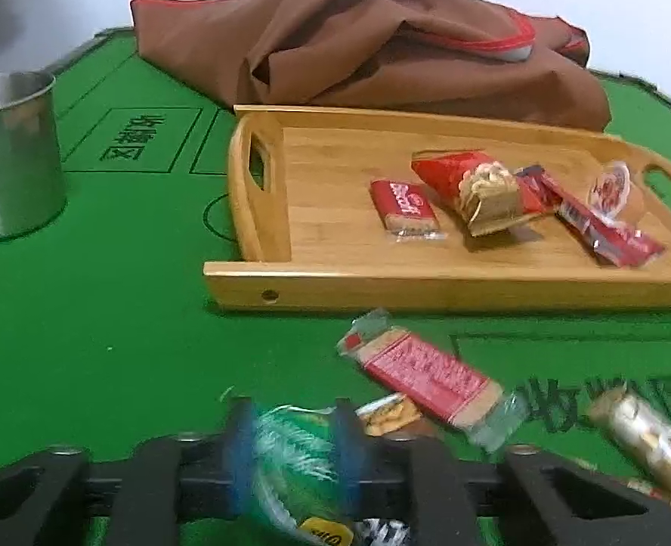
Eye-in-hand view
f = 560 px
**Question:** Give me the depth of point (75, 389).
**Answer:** 22.4 cm.

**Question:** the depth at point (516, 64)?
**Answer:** The camera is 47.4 cm from point (516, 64).

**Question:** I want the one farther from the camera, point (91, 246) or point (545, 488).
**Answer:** Point (91, 246) is more distant.

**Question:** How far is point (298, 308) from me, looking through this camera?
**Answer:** That's 27.6 cm.

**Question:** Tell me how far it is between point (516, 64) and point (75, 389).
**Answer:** Best guess: 44.6 cm.

